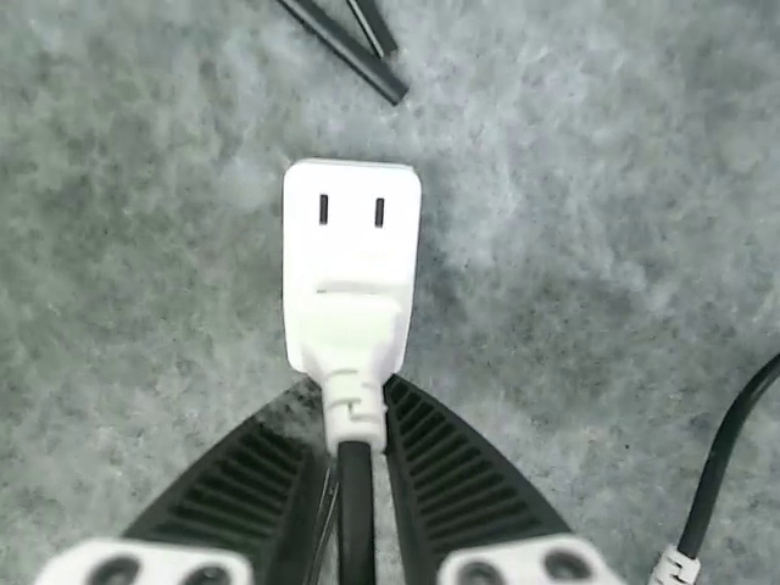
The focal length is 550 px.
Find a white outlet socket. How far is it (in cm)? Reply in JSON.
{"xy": [350, 212], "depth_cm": 11.8}
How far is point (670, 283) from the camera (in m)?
0.147
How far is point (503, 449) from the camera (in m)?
0.155
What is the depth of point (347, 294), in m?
0.119
